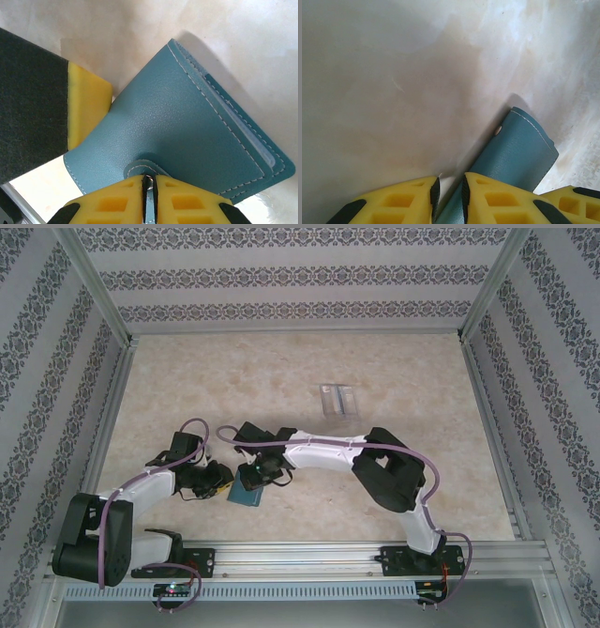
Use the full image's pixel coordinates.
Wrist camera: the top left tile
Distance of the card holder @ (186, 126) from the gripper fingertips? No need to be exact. It measures 4 centimeters.
